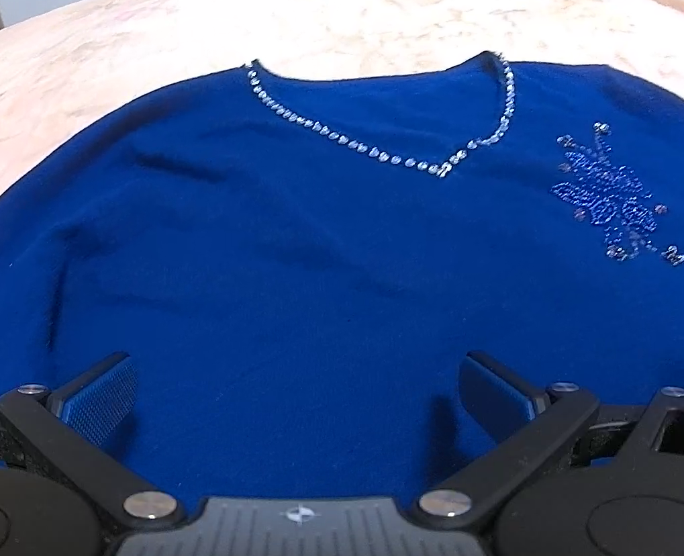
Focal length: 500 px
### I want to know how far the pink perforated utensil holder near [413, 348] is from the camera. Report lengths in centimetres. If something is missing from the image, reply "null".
null

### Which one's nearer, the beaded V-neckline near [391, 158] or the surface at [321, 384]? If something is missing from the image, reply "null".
surface at [321, 384]

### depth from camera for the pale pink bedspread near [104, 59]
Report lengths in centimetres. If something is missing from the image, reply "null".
41.7

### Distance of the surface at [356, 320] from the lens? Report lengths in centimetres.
20.2

